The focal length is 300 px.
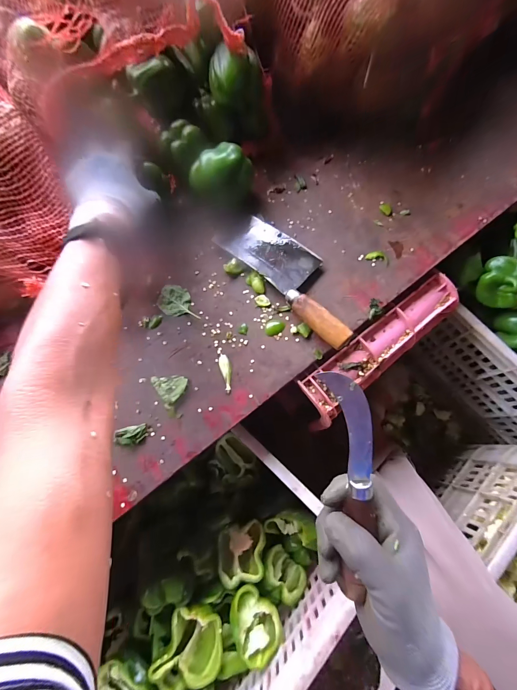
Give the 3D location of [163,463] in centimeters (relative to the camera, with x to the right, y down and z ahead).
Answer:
(-11.7, 14.7, 37.2)

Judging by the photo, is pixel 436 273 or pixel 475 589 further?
pixel 436 273

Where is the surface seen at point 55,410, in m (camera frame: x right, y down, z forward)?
(-0.130, 0.042, 0.191)

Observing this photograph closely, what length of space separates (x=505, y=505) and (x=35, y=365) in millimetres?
623

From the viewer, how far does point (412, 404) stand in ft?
2.32

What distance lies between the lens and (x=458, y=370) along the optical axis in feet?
1.95

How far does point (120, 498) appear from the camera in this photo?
0.36m

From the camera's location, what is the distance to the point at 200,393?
1.296 feet

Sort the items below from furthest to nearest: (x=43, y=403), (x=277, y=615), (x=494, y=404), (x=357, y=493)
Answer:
(x=494, y=404), (x=277, y=615), (x=357, y=493), (x=43, y=403)

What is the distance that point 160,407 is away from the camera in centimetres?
39.1

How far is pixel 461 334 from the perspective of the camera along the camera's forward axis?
1.737 feet

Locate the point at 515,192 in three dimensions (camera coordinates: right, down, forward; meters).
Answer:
(0.395, -0.235, 0.461)

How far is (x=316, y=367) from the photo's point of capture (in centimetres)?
40.5

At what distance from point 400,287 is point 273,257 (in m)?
0.18

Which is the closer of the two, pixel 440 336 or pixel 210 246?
pixel 210 246

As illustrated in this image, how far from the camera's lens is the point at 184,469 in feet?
1.75

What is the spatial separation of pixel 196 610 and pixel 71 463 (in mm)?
437

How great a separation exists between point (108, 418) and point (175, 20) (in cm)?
48.1

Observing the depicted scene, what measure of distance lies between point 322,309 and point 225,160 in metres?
0.24

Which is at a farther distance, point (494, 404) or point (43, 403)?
point (494, 404)

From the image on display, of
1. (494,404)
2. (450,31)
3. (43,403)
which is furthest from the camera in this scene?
(494,404)

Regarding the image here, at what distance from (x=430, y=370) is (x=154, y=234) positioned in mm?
621

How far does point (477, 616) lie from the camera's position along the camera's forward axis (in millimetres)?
288
